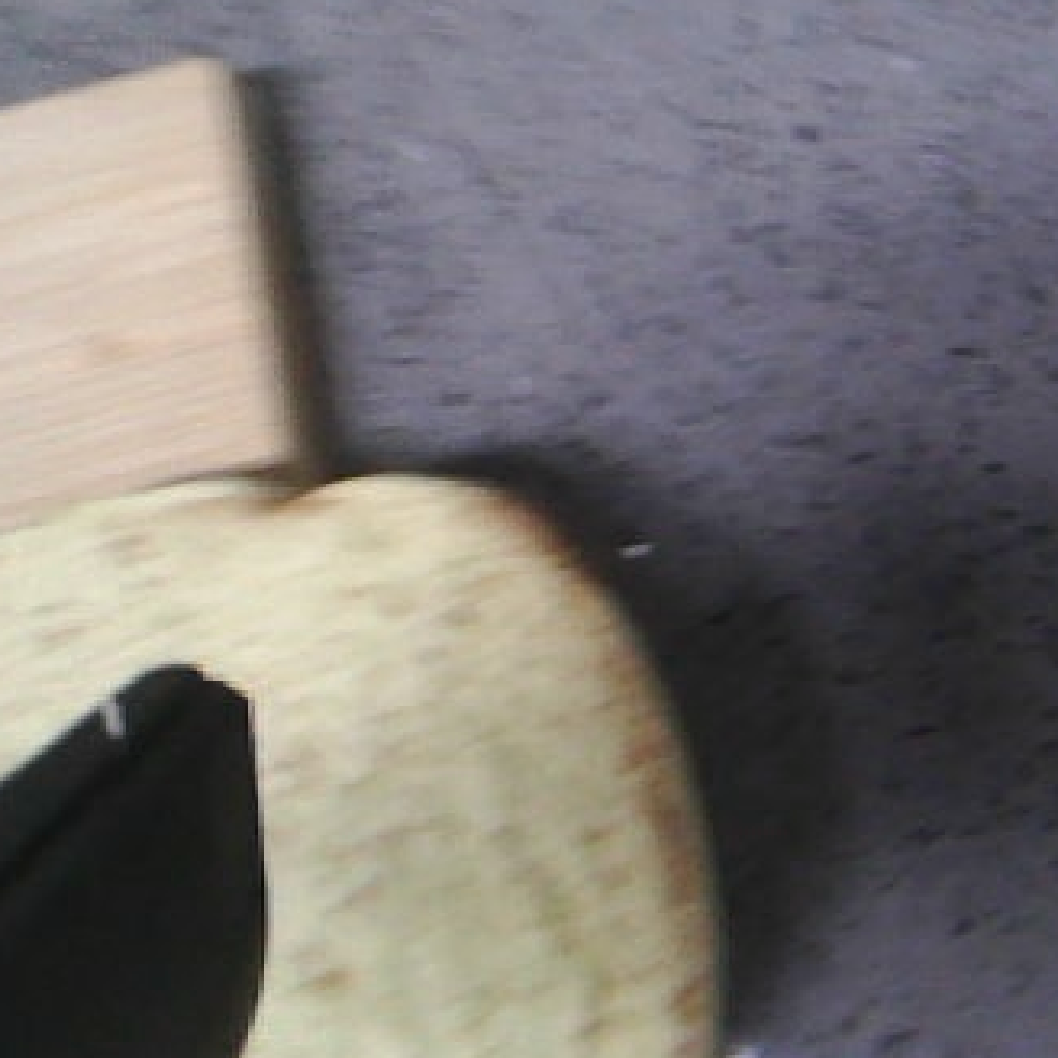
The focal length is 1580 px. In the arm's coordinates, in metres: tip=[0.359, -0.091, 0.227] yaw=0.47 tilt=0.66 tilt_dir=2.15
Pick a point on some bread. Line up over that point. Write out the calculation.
Bread: at (491, 966)
Where the gripper would land: (839, 790)
Error right in the picture ≈ -0.043 m
Error up in the picture ≈ -0.020 m
Picture right, in the arm's axes = (cos(yaw), sin(yaw)) = (cos(0.47), sin(0.47)) = (0.892, 0.453)
Picture up, in the arm's axes = (-sin(yaw), cos(yaw)) = (-0.453, 0.892)
Move = error right × picture right + error up × picture up = -0.043 × (0.892, 0.453) + (-0.020) × (-0.453, 0.892) = (-0.029, -0.037) m
Target = tip + move = (0.359, -0.091) + (-0.029, -0.037) = (0.330, -0.128) m
Length of the move = √((-0.029)² + (-0.037)²) = 0.047 m
Already lined up (within 0.02 m)? 0.047 ≥ 0.02, so no
